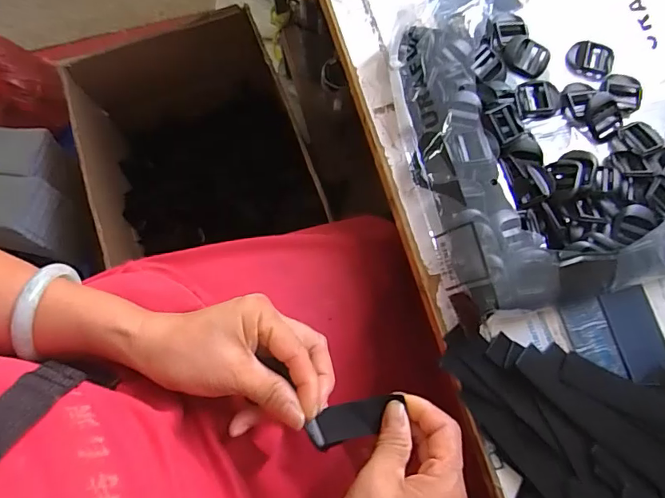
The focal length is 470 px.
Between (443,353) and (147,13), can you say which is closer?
(443,353)

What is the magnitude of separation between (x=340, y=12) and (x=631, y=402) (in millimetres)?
399

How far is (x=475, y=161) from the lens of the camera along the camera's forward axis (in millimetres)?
363

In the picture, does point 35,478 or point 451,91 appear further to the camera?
point 451,91

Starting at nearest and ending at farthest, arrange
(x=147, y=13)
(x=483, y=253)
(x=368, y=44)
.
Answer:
1. (x=483, y=253)
2. (x=368, y=44)
3. (x=147, y=13)

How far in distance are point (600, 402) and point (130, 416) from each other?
30.9 centimetres

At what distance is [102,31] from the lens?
1321 millimetres

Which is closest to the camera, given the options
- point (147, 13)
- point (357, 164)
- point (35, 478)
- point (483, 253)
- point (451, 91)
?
point (35, 478)

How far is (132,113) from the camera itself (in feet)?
3.252

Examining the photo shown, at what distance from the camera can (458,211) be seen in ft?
1.172

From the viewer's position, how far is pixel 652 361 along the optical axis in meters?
0.347

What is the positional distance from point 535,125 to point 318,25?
2.091 feet

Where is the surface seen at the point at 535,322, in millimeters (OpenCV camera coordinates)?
(154, 56, 356)

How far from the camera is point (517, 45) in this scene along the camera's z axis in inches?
16.11

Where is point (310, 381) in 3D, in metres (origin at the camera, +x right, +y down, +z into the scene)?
(-0.014, 0.086, 0.304)

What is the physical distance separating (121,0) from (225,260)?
126.6 cm

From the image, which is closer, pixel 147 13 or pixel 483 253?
pixel 483 253

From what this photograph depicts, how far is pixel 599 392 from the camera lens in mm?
328

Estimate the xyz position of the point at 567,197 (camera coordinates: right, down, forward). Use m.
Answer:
(0.182, -0.040, 0.361)

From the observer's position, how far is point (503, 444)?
0.325 metres

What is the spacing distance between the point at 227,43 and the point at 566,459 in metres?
0.852

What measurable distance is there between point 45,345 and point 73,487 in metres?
0.110

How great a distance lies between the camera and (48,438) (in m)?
0.239
